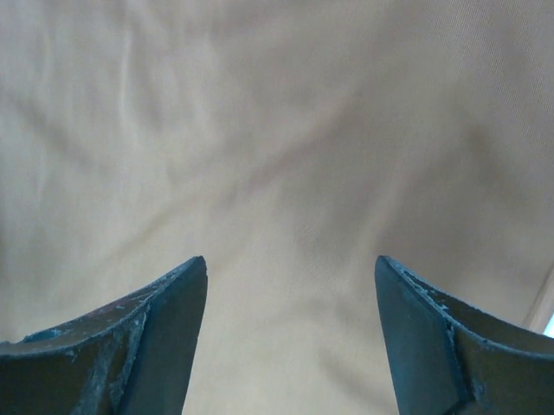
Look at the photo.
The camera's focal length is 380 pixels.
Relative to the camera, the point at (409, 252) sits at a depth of seventeen centimetres.
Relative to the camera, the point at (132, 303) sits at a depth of nine centimetres.
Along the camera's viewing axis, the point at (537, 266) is fourteen centimetres out.
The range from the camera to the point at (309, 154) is eighteen centimetres.
